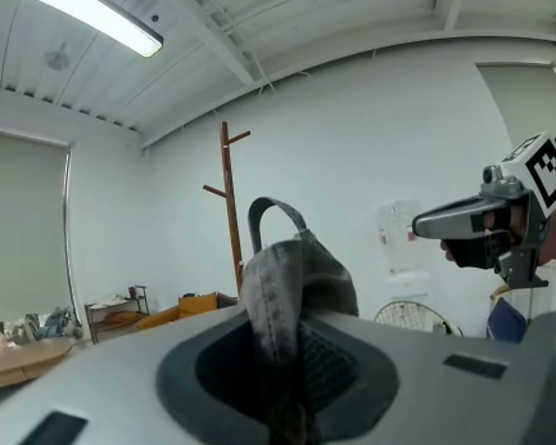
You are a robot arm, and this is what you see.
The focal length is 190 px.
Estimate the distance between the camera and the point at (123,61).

108 centimeters

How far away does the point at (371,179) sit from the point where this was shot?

143 centimeters

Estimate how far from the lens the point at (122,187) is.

208 centimeters

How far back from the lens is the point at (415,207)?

122 centimeters

